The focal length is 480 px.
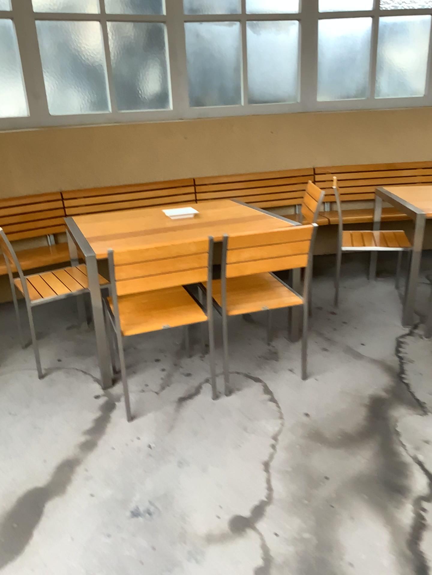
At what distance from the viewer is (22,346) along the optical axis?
3.04 m

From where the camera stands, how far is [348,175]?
13.7 ft

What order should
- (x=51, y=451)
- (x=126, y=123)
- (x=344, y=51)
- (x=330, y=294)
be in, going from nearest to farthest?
1. (x=51, y=451)
2. (x=330, y=294)
3. (x=126, y=123)
4. (x=344, y=51)

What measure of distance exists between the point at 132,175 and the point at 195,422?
2.31m

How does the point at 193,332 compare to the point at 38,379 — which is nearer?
the point at 38,379

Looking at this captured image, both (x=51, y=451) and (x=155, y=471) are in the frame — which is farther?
(x=51, y=451)

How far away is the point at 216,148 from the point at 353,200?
4.18 ft

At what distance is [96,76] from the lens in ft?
12.1

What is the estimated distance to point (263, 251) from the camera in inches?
85.7

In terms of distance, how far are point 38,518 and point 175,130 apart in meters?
3.06

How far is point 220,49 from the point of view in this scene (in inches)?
156

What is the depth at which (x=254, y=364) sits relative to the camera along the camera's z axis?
2.72 m

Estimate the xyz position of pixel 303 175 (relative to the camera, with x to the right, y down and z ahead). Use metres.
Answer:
(0.78, -0.94, 4.21)

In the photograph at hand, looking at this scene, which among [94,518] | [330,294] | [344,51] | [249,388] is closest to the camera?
[94,518]

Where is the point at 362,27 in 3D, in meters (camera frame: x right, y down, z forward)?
(1.24, -2.15, 4.03)

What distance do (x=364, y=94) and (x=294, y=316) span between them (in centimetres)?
232

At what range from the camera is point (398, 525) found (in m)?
1.64

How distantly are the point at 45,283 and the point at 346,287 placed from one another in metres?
2.23

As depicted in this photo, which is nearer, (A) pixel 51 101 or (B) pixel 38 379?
(B) pixel 38 379

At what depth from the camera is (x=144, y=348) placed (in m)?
2.92

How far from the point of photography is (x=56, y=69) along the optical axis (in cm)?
355

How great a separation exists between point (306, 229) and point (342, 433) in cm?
99

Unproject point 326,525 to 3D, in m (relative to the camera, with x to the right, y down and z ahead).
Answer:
(0.38, 0.84, 1.64)
